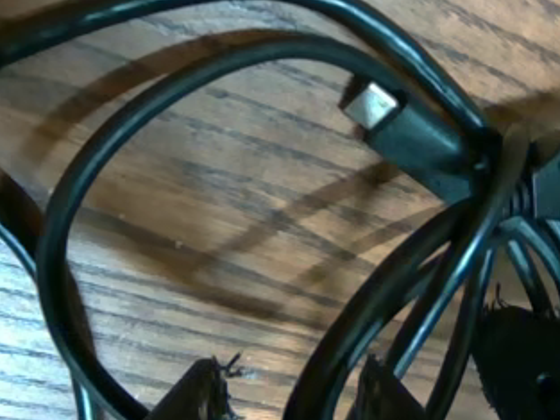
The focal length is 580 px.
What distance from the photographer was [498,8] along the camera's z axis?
0.106 m

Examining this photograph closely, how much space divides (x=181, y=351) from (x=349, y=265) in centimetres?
3.9

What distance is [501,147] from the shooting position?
0.110m

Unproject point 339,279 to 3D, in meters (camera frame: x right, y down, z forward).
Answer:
(0.013, 0.015, 0.124)

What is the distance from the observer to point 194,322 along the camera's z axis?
4.58 inches

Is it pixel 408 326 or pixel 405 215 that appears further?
pixel 405 215

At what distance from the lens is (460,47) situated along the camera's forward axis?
10.7 centimetres

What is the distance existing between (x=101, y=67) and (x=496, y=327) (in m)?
0.095

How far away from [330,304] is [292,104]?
47mm

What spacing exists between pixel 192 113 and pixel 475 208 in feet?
0.167

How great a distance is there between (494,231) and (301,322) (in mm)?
45

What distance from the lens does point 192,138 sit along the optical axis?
9.8 centimetres

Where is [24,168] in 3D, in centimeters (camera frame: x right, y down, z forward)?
(-4.0, -0.6, 9.2)

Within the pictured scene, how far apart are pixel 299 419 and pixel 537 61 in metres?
0.083

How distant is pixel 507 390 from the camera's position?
0.399 ft

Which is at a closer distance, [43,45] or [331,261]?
[43,45]

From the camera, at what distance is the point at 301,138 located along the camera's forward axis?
0.345 ft

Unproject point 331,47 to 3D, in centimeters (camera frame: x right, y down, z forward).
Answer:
(0.9, -2.8, 9.7)

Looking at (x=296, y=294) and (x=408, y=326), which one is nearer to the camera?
(x=408, y=326)

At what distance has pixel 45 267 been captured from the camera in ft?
0.317

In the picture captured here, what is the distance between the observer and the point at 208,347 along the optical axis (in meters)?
0.121
